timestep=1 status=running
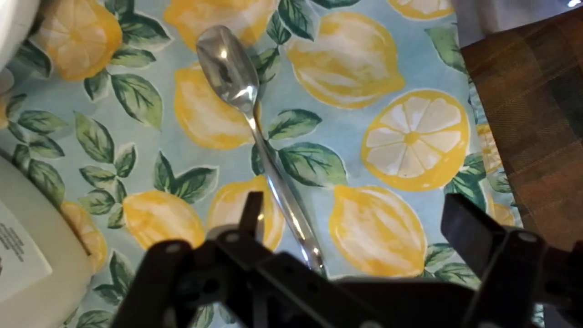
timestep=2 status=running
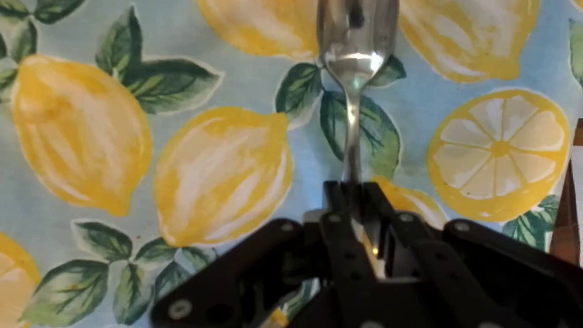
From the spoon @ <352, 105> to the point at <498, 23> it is 3.6 inches.
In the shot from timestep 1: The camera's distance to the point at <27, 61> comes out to 11.8 inches.
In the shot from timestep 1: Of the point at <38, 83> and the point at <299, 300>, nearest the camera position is the point at <299, 300>.
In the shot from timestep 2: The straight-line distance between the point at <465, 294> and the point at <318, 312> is 1.4 inches.
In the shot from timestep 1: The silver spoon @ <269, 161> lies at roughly 10.6 inches from the camera.
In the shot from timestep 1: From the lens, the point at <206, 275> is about 4.4 inches away.
